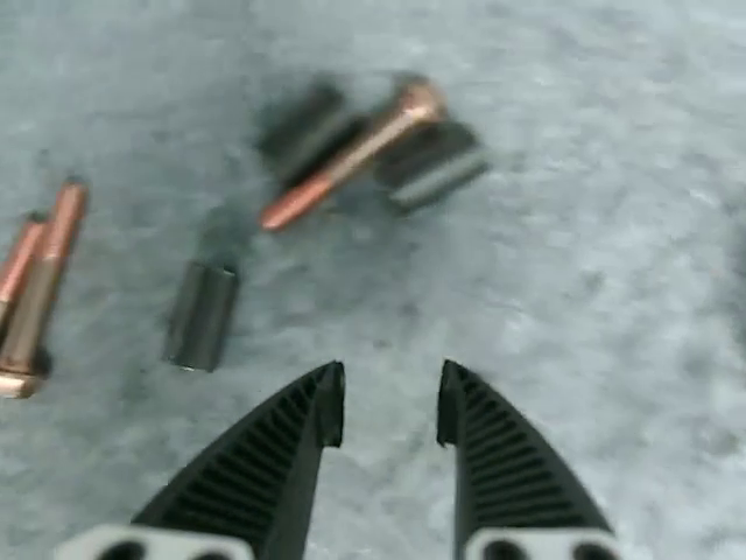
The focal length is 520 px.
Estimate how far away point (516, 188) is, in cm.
18.1
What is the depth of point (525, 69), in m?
0.18
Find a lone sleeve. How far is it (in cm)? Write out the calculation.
Location: (202, 314)
Edge pixels: (187, 369), (215, 263)
Size in pixels = sqrt((215 - 187)^2 + (369 - 263)^2) = 110 px
True size ≈ 3.6 cm
Distance = focal length * true size / size in pixels = 520 * 3.6 / 110 = 17.0 cm
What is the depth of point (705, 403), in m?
0.17
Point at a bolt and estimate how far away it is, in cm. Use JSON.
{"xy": [349, 152], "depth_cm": 17.7}
